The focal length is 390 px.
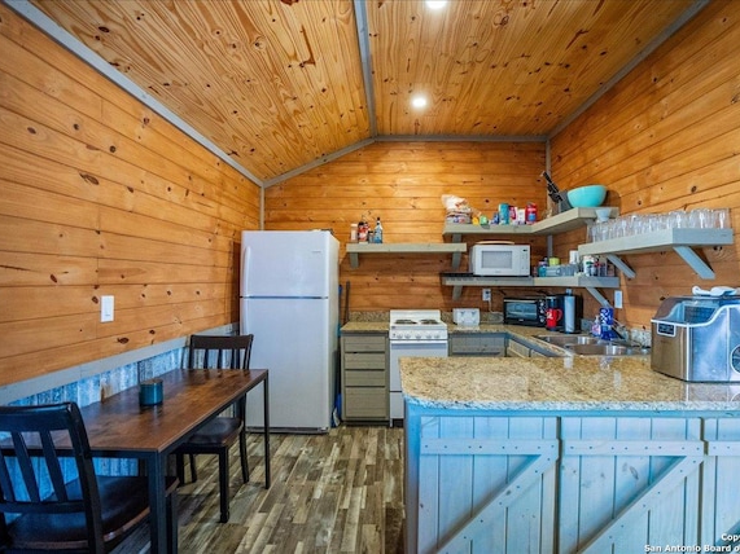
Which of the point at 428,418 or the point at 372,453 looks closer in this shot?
the point at 428,418

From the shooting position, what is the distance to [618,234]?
7.37 feet

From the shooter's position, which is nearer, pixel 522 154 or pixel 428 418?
pixel 428 418

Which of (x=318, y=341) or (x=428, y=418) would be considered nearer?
(x=428, y=418)

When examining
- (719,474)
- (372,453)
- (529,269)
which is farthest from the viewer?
(529,269)

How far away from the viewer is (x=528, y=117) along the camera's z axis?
3419 millimetres

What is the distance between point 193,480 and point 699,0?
3.88 meters

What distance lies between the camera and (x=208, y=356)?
8.98 ft

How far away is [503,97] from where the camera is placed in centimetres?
305

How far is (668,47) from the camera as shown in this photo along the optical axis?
6.96 feet

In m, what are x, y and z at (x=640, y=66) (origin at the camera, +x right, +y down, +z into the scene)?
(1.65, -1.28, 2.36)

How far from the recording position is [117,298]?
196cm

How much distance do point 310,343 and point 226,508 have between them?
4.31 feet

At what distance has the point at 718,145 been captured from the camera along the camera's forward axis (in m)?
1.80

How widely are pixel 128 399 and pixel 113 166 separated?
3.65 feet

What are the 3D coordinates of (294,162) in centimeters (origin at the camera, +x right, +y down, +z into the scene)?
(-72, -111, 382)

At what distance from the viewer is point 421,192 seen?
157 inches

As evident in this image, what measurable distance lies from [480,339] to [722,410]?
6.98 feet

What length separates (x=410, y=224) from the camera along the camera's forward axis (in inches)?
157

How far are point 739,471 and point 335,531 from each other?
5.75 feet

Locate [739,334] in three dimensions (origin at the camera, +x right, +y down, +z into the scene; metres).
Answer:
(1.47, 0.23, 1.53)

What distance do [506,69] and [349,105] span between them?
117 cm

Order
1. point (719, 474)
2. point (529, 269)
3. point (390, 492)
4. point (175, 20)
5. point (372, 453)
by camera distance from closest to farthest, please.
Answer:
point (719, 474) < point (175, 20) < point (390, 492) < point (372, 453) < point (529, 269)
